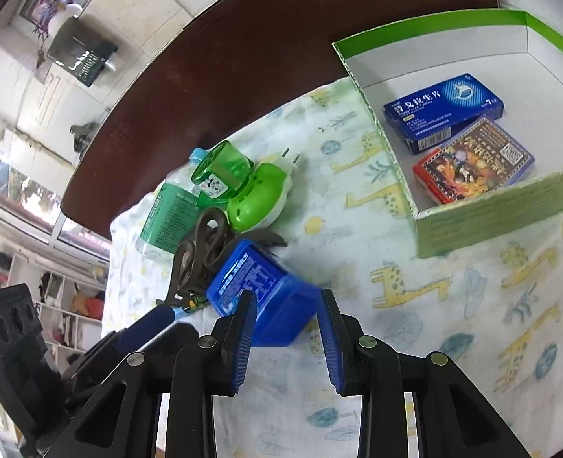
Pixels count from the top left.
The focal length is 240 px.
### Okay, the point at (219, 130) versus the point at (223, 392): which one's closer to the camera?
point at (223, 392)

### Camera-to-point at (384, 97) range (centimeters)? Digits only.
21.0

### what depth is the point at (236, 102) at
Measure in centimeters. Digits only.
25.4

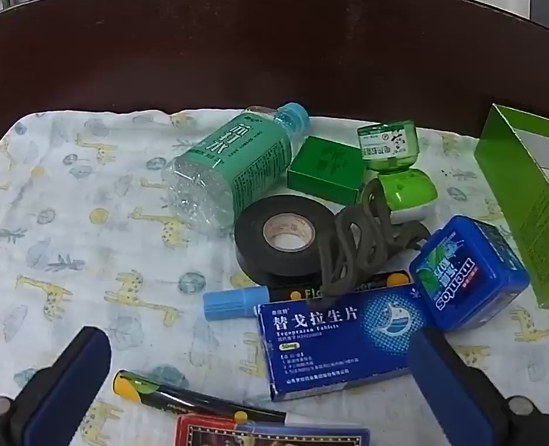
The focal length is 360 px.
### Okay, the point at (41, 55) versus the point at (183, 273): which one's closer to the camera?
point at (183, 273)

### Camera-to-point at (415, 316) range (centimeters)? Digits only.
20.0

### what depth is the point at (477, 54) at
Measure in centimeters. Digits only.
28.6

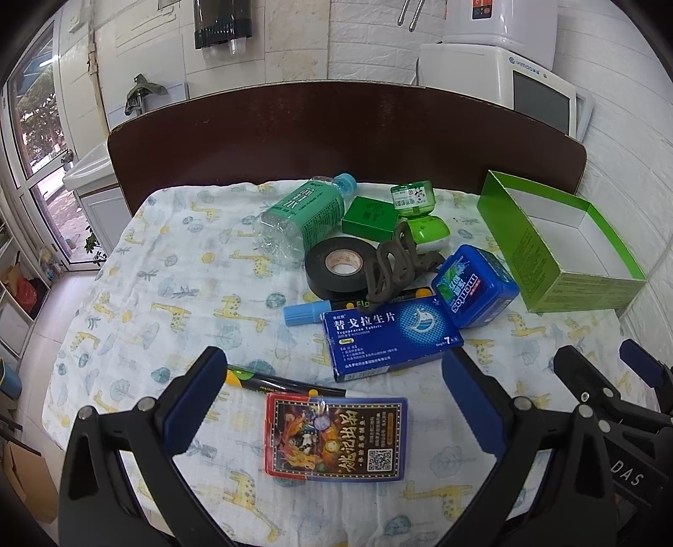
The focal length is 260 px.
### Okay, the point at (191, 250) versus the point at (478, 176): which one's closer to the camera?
point at (191, 250)

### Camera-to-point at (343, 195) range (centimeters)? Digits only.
32.5

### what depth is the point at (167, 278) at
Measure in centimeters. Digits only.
25.2

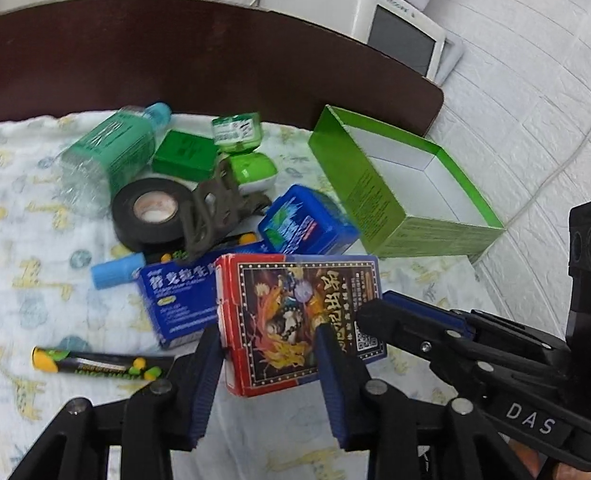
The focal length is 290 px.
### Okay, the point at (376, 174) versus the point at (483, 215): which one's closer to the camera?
point at (376, 174)

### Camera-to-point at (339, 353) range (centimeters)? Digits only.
9.5

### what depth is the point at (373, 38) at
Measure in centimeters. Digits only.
35.3

